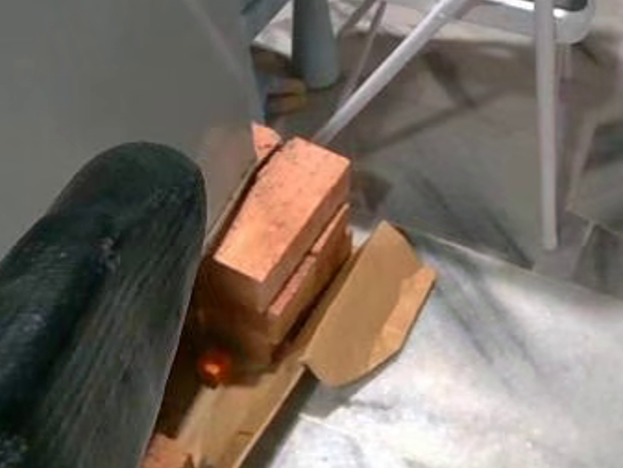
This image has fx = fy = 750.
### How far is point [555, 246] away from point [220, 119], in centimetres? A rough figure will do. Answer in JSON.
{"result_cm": 53}

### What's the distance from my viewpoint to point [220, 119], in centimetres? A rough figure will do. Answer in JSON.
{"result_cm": 73}

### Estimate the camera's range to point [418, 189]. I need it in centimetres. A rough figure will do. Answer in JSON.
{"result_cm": 109}

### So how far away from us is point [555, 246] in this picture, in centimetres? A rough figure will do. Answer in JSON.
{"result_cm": 102}

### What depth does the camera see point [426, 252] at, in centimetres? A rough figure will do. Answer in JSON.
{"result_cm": 103}

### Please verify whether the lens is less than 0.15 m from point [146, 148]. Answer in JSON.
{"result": true}

